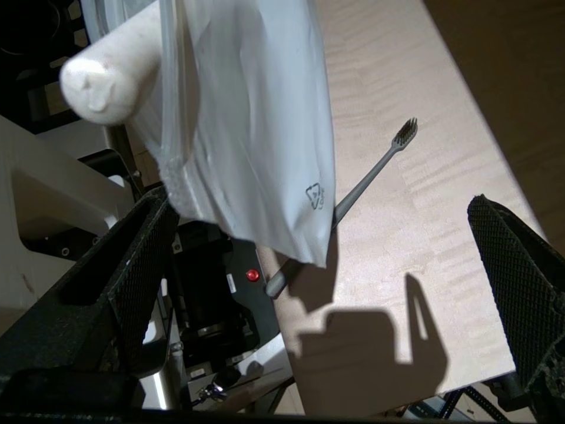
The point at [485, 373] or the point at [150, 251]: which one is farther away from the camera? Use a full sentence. Of the point at [485, 373] and the point at [150, 251], the more remote from the camera is the point at [485, 373].
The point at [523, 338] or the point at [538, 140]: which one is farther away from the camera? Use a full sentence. Of the point at [523, 338] and the point at [538, 140], the more remote from the camera is the point at [538, 140].
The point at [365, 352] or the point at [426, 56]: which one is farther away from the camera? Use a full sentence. Of the point at [365, 352] and the point at [426, 56], the more remote from the camera is the point at [426, 56].
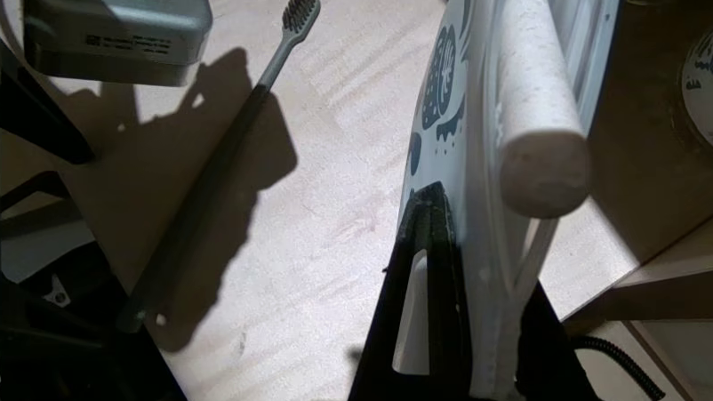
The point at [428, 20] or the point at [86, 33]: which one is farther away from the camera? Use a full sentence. Of the point at [428, 20] and the point at [86, 33], the more remote from the camera is the point at [428, 20].
